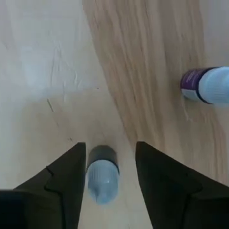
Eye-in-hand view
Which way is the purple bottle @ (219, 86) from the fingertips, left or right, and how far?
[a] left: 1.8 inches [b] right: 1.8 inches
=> b
